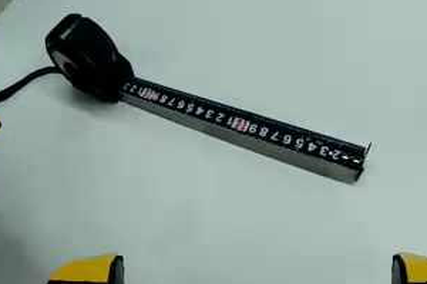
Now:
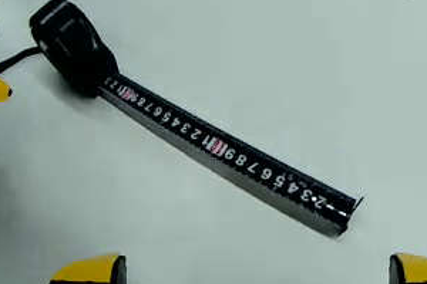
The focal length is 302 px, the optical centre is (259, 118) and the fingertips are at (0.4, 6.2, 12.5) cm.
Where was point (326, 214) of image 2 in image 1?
[343, 163]
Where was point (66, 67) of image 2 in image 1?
[85, 79]
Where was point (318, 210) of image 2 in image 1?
[335, 161]
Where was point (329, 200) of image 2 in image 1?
[343, 152]
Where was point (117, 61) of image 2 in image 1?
[132, 67]
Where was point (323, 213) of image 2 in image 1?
[340, 162]
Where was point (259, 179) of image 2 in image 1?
[282, 144]
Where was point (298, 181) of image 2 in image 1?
[315, 140]
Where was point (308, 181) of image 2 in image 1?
[323, 139]
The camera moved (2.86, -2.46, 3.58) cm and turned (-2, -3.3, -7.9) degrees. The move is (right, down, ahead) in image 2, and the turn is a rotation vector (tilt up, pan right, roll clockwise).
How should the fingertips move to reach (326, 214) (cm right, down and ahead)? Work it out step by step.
Match in image 1: (343, 163)
Lens distortion: small
Corrected for the turn = (343, 163) rotated by (2, 3.3, 7.9) degrees = (355, 165)
Parallax in y = 165 - 214 = -49 px
Pixels from centre = 165 - 118 = 47 px
Depth = (focal length * move down - pixels from centre * move ahead) / parallax = (302 * (-2.46) - 47 * 3.58) / (-49) = (-742.92 - 168.26) / (-49) = -911.18 / (-49) = 18.6 cm
Right of the camera: about 4.3 cm
Down from the camera: about 6.3 cm
Offset = (right, down, depth) - fingertips = (4.3, 6.3, 18.6) - (0.4, 6.2, 12.5) = (3.9, 0.1, 6.1) cm
Between the fingers? no
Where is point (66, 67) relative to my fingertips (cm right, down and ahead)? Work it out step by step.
Match in image 1: (85, 79)
Lens distortion: too large to triangulate
Depth by eye: about 22.6 cm
Right of the camera: about -17.2 cm
Down from the camera: about -4.6 cm
Offset = (right, down, depth) - fingertips = (-17.2, -4.6, 22.6) - (0.4, 6.2, 12.5) = (-17.6, -10.8, 10.1) cm
Between the fingers? no
